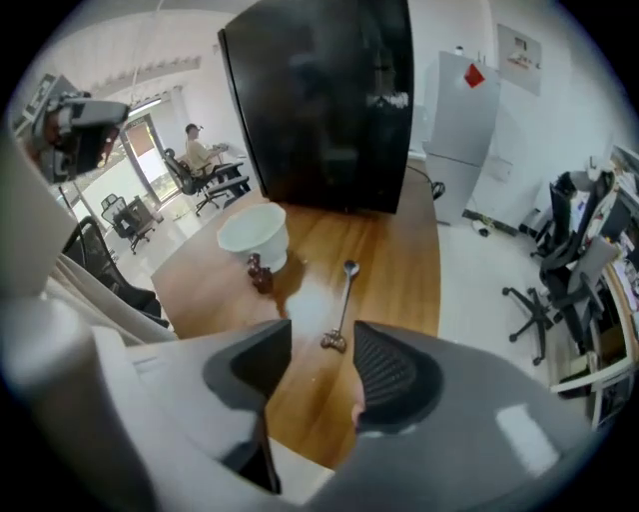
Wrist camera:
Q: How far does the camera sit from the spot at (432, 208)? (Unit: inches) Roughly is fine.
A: Approx. 13 in.
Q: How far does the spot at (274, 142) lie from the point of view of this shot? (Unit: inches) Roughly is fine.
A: Approx. 11 in.
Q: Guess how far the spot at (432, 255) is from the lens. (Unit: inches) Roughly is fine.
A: Approx. 9 in.
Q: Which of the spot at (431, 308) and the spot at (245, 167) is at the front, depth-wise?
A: The spot at (431, 308).
